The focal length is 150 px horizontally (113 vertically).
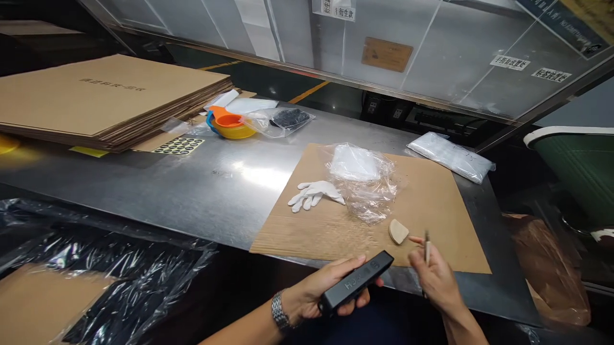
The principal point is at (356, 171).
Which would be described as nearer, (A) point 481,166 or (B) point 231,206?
(B) point 231,206

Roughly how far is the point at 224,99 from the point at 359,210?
28.50 inches

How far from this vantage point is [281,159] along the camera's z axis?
1.589ft

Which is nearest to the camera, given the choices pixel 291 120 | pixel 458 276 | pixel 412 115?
pixel 458 276

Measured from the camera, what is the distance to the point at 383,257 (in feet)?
0.786

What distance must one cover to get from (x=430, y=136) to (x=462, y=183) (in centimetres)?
27.7

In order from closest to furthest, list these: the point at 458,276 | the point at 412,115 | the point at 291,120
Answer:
the point at 458,276 < the point at 291,120 < the point at 412,115

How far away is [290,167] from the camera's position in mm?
471

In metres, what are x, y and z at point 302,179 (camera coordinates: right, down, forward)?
(-0.158, 0.029, 0.442)

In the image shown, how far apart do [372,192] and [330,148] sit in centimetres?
24.8

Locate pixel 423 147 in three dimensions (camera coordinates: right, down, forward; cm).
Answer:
(25.8, -12.9, 59.2)

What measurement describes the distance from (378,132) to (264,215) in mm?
565

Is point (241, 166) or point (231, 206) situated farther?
point (241, 166)

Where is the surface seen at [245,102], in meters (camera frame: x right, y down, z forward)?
(-0.446, -0.371, 0.614)

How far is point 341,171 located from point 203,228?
1.191 feet

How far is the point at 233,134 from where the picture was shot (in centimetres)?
50.5

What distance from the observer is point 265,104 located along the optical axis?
0.619 m

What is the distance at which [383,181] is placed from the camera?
471 millimetres

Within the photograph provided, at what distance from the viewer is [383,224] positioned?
39.3cm

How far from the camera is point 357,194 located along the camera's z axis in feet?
1.387

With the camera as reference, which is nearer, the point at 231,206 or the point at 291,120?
the point at 231,206

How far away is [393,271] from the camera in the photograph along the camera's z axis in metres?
0.328

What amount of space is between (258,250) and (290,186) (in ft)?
0.644
